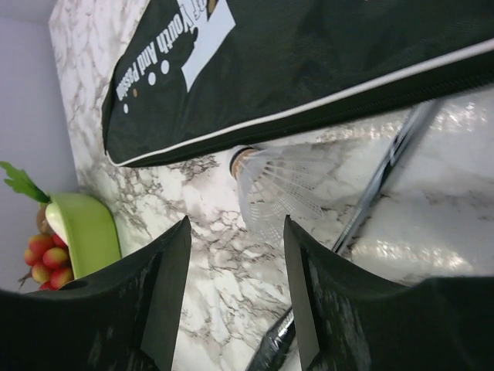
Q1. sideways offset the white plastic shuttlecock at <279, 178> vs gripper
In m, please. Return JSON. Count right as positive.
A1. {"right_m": 0.028}

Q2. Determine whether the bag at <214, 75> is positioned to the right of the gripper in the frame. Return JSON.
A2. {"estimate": false}

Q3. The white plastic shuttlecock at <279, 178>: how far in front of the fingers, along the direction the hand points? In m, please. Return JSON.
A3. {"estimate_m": 0.065}

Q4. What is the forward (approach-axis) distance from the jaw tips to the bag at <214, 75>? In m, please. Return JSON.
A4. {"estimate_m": 0.129}

